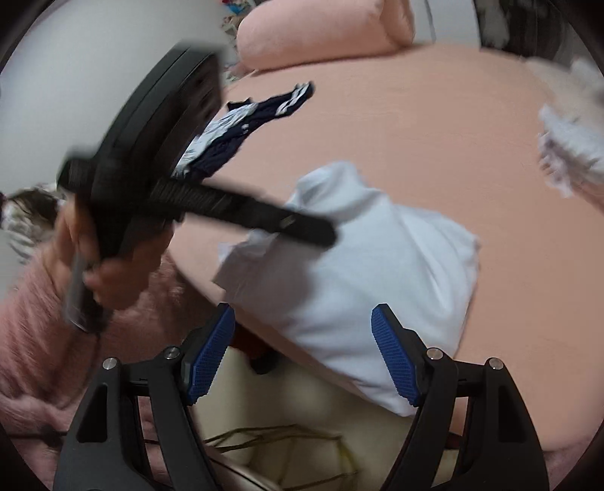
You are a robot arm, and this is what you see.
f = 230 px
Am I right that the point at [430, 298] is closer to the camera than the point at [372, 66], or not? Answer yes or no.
yes
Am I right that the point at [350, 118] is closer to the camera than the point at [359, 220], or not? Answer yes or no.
no
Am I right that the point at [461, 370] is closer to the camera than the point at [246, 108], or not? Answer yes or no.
yes
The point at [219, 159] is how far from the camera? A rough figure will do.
Estimated at 0.44 m.
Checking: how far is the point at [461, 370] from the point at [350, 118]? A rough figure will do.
Best guess: 0.44 m.
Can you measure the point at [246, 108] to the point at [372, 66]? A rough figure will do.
Looks like 0.46 m.
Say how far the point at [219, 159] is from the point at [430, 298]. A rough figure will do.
Best guess: 0.45 m.
